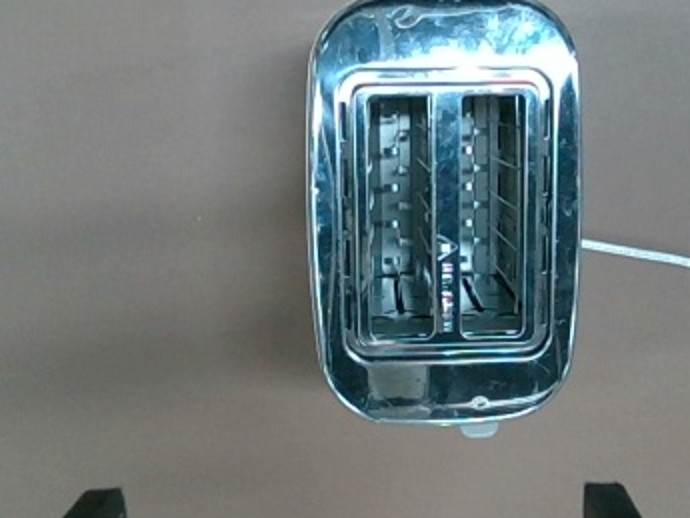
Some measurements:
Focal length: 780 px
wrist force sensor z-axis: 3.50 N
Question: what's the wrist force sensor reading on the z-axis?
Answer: 3.50 N

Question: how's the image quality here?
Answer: it's a bit soft and low-res, but the main details are still easy to make out.

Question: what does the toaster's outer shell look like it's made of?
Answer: shiny, chrome-like metal

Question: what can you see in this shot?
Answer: there's a two-slot toaster, a pale cord, a plain brownish surface and two dark gripper tips at the bottom edge.

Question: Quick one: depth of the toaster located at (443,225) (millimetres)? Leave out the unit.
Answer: 434

